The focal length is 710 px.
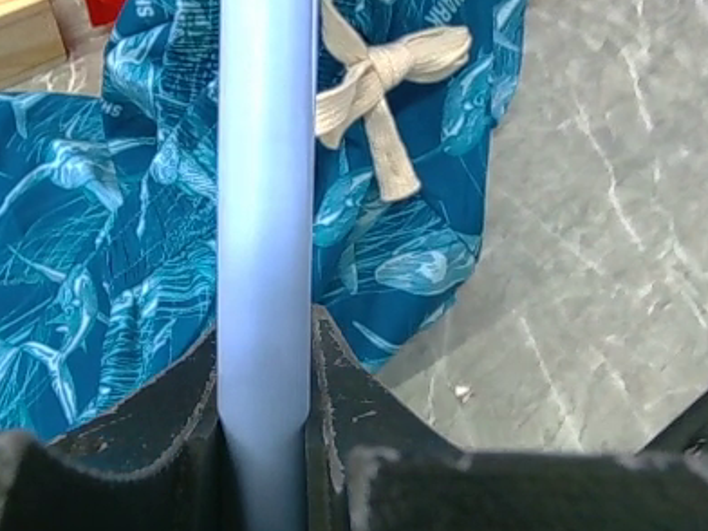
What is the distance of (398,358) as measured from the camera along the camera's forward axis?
14.60 inches

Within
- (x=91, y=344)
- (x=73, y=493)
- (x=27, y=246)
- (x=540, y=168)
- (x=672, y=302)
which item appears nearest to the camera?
(x=73, y=493)

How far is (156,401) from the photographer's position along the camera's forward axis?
0.295 feet

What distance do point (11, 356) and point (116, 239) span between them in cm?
7.8

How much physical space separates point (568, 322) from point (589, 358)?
0.02 m

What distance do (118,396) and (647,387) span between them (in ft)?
0.87

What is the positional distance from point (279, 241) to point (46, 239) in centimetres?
32.8

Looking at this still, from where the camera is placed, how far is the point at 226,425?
9.1 centimetres

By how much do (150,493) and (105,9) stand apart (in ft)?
1.52

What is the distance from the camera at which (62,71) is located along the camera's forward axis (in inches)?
18.22

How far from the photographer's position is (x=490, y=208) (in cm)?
43.2

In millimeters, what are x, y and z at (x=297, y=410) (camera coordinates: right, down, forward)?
(-7, 19, 92)

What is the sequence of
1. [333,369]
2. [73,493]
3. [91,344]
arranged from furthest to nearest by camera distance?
[91,344], [333,369], [73,493]

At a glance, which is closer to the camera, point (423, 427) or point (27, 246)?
point (423, 427)

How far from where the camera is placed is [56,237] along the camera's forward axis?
1.233ft

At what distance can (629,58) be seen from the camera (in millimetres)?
524

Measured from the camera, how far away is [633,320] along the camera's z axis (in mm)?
398

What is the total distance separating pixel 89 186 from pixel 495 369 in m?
0.24

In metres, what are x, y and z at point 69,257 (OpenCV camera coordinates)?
(-0.153, -0.004, 0.372)

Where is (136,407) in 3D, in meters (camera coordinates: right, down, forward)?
(-0.028, 0.018, 0.088)

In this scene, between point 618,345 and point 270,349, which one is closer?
point 270,349

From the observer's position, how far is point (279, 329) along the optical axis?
8.9 centimetres

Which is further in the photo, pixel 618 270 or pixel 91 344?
pixel 618 270
